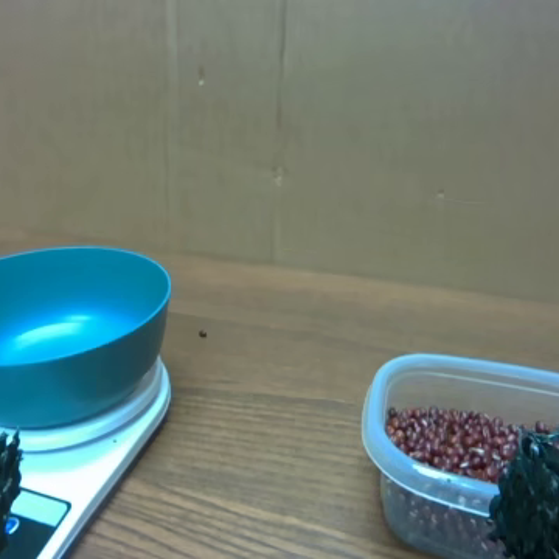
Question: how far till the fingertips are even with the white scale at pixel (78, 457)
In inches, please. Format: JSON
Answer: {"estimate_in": 6.5}

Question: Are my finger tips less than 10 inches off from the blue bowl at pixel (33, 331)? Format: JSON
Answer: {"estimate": false}

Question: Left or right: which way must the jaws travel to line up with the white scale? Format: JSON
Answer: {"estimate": "left"}

